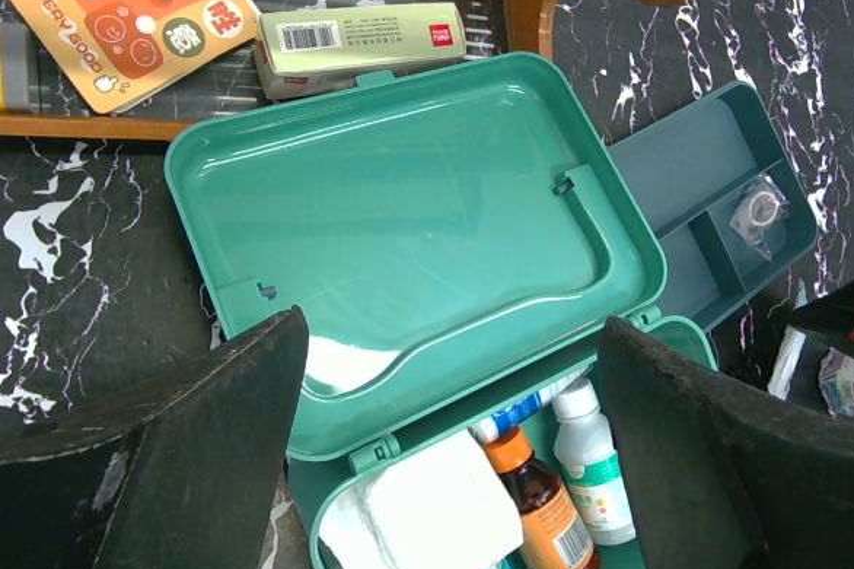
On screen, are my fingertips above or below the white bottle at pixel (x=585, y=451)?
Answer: above
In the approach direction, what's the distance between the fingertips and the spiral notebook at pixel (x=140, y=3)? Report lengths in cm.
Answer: 22
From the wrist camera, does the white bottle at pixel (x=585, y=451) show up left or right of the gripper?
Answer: right
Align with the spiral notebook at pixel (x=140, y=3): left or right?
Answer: left
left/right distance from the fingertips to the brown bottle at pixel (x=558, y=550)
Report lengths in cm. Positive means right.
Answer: 6
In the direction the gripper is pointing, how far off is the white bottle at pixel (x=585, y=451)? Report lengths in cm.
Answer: 5
